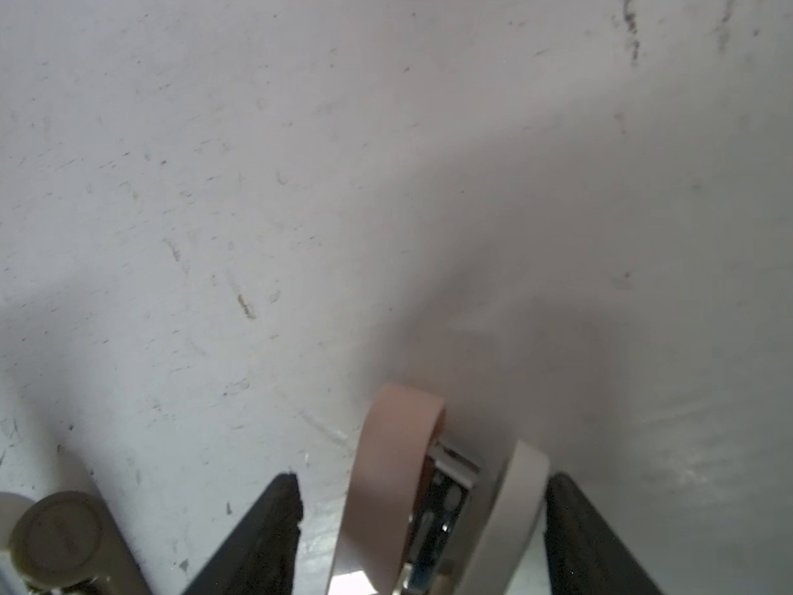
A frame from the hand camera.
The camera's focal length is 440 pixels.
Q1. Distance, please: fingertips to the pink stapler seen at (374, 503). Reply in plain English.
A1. Distance from the fingertips to the pink stapler seen at (374, 503): 9 mm.

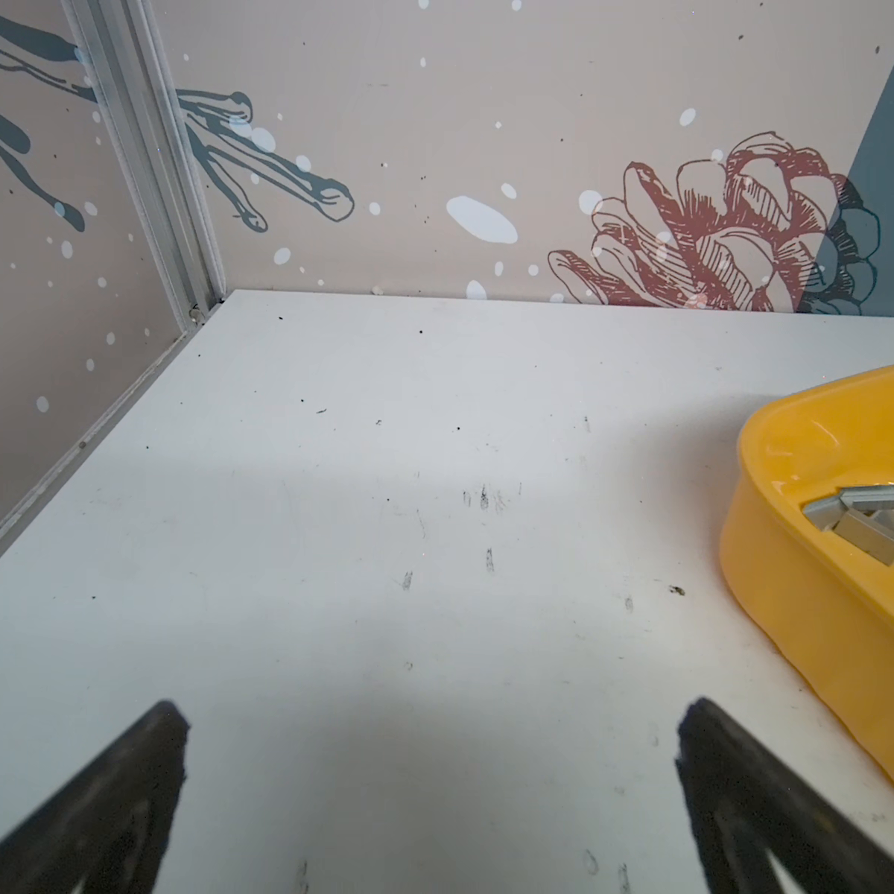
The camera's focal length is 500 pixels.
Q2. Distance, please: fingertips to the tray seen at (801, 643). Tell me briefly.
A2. Distance from the fingertips to the tray: 164 mm.

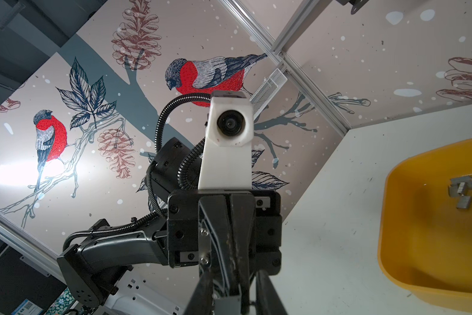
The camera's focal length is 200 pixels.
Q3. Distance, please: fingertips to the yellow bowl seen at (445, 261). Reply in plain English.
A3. Distance from the fingertips to the yellow bowl seen at (445, 261): 394 mm.

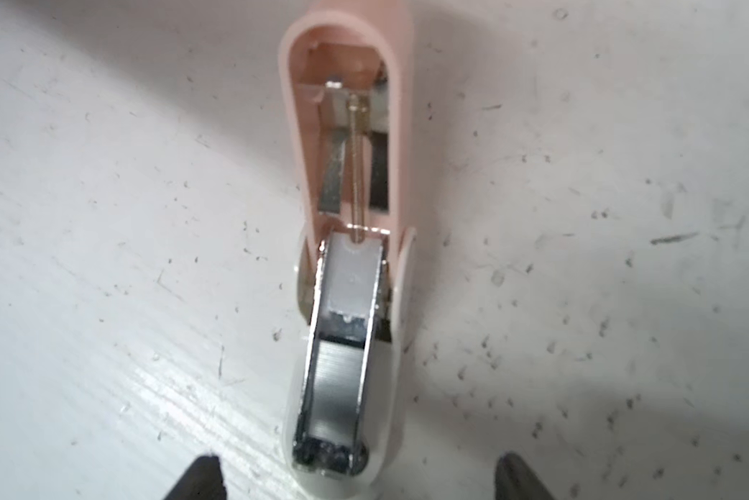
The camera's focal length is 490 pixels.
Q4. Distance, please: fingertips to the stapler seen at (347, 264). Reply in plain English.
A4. Distance from the fingertips to the stapler seen at (347, 264): 43 mm.

